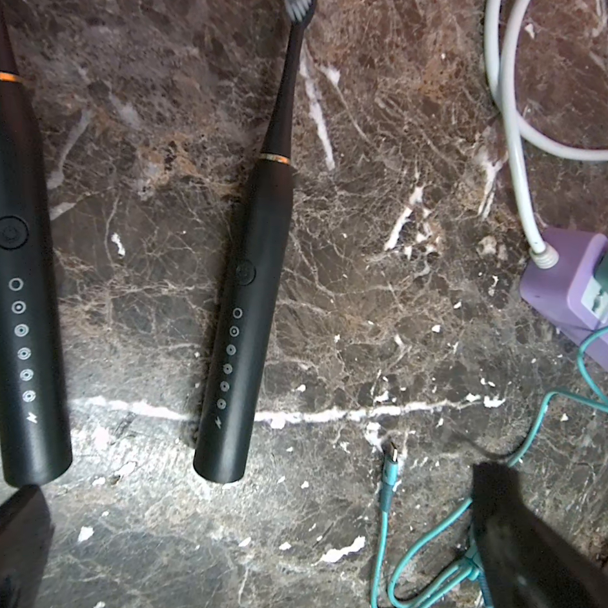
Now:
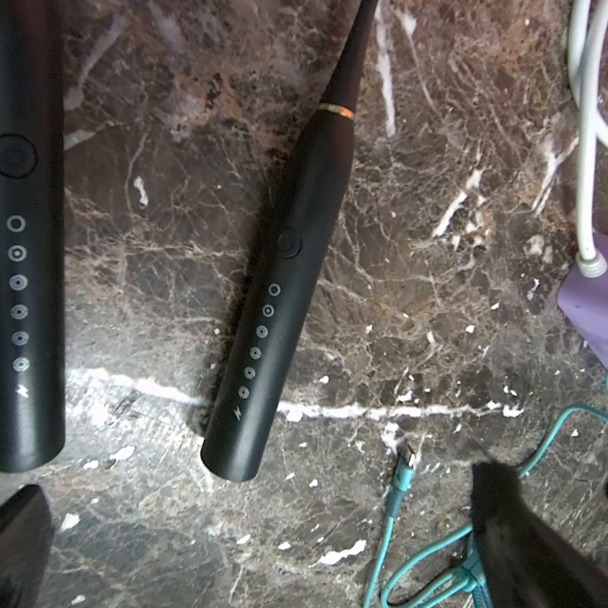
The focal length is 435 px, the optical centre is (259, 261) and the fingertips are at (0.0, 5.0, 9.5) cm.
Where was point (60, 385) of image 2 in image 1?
[65, 413]
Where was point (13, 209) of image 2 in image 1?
[13, 273]
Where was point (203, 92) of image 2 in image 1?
[161, 158]
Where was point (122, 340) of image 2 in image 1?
[115, 370]
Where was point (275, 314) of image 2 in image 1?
[240, 334]
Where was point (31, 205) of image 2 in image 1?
[27, 268]
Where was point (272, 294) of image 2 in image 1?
[236, 317]
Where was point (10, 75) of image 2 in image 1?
[2, 172]
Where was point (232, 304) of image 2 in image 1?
[208, 330]
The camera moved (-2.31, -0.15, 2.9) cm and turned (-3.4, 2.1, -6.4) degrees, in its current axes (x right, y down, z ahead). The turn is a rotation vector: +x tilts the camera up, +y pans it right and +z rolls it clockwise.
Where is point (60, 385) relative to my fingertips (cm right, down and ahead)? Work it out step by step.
Match in image 1: (65, 413)
Lens distortion: small
With the camera's turn undone = (65, 413) rotated by (3.4, -2.1, 6.4) degrees = (35, 364)
Disparity in x = 35 - 60 = -25 px
Pixels from centre = 35 - 259 = -224 px
Depth = (focal length · move right - pixels from centre · move ahead) / disparity = (435 · (-2.31) - (-224) · 2.9) / (-25) = (-1004.85 - (-649.6)) / (-25) = -355.25 / (-25) = 14.2 cm
Right of the camera ≈ -6.5 cm
Down from the camera ≈ 3.9 cm
Offset = (right, down, depth) - fingertips = (-6.5, 3.9, 14.2) - (0.0, 5.0, 9.5) = (-6.5, -1.1, 4.7) cm
Between the fingers? no
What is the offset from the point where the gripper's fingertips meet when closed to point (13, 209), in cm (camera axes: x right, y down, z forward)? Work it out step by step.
Match in image 1: (13, 273)
Lens distortion: small
With the camera's turn undone = (13, 273) rotated by (3.4, -2.1, 6.4) degrees = (-7, 218)
Disparity in x = -7 - 13 = -20 px
Pixels from centre = -7 - 259 = -266 px
Depth = (focal length · move right - pixels from centre · move ahead) / disparity = (435 · (-2.31) - (-266) · 2.9) / (-20) = (-1004.85 - (-771.4)) / (-20) = -233.45 / (-20) = 11.7 cm
Right of the camera = (x - centre x) · depth / focal length = (13 - 259) · 11.7 / 435 = -6.6 cm
Down from the camera = (y - centre y) · depth / focal length = (209 - 261) · 11.7 / 435 = -1.4 cm
Offset = (right, down, depth) - fingertips = (-6.6, -1.4, 11.7) - (0.0, 5.0, 9.5) = (-6.6, -6.4, 2.2) cm
Between the fingers? no
